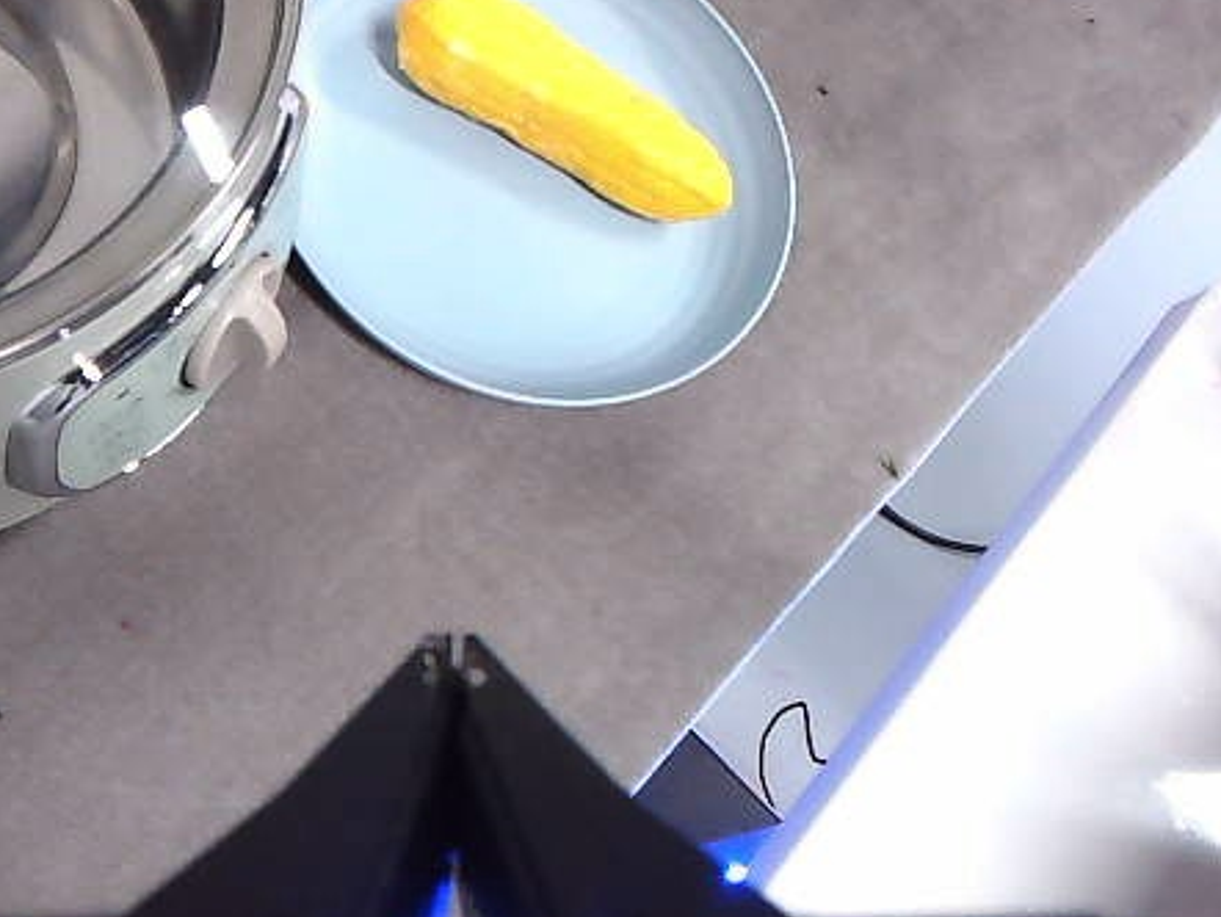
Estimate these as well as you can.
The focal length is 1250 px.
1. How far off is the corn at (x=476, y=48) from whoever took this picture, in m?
0.430 m
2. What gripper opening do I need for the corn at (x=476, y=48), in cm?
3.9 cm
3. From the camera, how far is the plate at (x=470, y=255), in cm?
43.0 cm
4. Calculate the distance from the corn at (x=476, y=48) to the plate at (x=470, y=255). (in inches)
2.8 in
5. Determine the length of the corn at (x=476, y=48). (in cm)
13.4 cm
